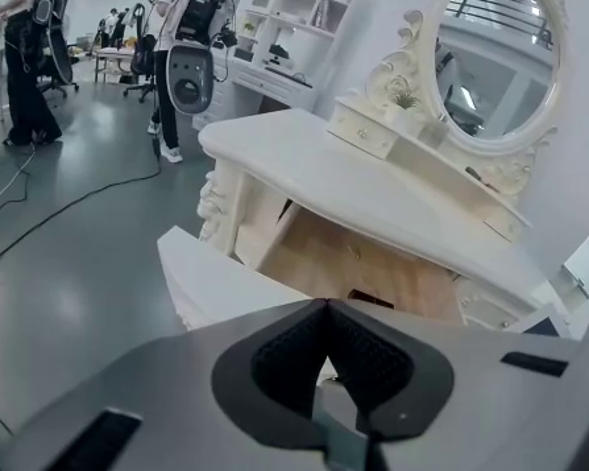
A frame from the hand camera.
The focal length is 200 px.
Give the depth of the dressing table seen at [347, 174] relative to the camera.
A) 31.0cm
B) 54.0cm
A)
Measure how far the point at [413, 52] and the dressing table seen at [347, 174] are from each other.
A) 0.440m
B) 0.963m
A)
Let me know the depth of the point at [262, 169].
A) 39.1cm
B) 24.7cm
B)
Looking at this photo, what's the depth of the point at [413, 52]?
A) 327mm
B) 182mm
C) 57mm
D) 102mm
A)
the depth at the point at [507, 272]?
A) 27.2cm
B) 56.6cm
A)
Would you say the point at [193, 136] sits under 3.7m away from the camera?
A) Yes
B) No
A)
